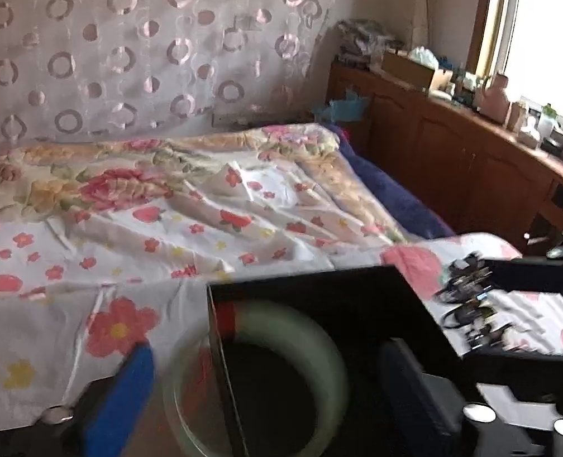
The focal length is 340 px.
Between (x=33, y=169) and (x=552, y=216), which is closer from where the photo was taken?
(x=33, y=169)

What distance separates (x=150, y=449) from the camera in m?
0.153

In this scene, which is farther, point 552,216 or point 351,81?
point 351,81

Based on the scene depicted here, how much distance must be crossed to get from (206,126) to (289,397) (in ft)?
6.381

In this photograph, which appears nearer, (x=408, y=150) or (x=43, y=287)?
(x=43, y=287)

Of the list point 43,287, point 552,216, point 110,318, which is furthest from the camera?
point 552,216

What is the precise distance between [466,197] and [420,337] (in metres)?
1.382

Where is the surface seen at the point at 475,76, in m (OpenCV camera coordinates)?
(1.051, -0.843, 1.517)

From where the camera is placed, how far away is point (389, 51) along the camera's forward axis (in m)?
1.608

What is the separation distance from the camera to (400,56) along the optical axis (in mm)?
1561

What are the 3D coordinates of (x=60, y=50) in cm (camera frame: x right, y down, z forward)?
(-109.8, -93.3, 130.4)

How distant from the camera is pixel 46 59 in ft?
4.227

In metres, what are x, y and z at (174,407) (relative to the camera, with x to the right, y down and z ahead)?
(-0.064, 0.106, 0.179)

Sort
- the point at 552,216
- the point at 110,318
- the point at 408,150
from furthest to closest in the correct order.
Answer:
the point at 408,150
the point at 552,216
the point at 110,318

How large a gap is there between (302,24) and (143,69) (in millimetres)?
941

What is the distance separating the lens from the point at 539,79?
4.334 ft

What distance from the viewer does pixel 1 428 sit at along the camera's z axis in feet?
0.433

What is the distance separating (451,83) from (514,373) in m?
1.857

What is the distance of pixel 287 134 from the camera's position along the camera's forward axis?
50.21 inches

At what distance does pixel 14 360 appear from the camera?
174 mm

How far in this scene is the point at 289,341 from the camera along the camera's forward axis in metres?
0.216

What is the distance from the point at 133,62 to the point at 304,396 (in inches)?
72.58

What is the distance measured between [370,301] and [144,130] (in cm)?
186.9
